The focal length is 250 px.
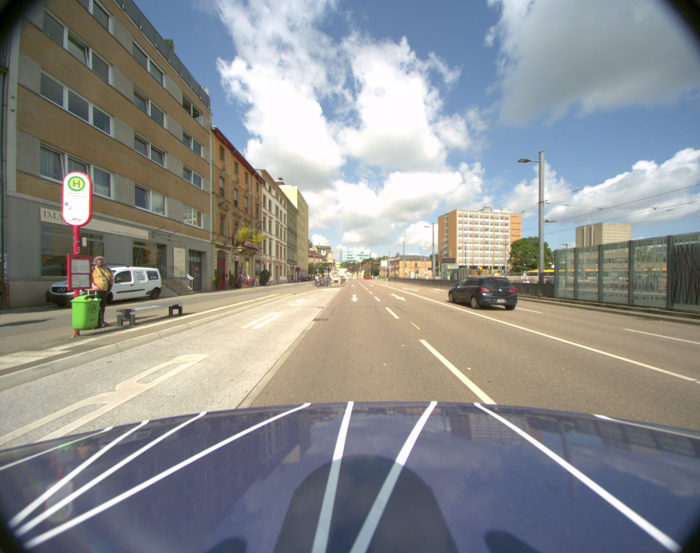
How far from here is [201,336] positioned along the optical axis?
259 inches

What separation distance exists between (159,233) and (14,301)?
8.23 meters

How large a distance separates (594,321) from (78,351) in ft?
48.9

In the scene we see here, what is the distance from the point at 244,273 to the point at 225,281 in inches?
99.7

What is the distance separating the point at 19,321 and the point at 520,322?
54.7 feet

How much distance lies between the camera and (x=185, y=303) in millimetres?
13258

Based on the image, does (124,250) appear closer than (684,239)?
No

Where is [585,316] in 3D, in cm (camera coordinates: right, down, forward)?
(964, 155, 1013)

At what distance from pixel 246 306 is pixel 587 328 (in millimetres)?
12977

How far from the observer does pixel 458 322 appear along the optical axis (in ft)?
28.2

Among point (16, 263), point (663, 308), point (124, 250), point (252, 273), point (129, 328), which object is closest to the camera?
point (129, 328)

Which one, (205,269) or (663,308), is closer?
(663,308)

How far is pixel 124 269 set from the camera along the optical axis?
1198 centimetres

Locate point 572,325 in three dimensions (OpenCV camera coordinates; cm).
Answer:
(747, 156, 829)

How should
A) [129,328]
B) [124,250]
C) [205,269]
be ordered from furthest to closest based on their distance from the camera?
[205,269] > [124,250] > [129,328]

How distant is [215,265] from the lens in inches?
920

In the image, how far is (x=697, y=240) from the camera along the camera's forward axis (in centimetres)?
796

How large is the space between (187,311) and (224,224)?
57.7ft

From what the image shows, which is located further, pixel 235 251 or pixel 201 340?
pixel 235 251

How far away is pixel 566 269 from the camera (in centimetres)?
1323

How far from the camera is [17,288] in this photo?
31.5ft

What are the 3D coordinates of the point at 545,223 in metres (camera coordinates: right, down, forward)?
(11.71, -3.32, 14.79)

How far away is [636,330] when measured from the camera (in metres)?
7.54
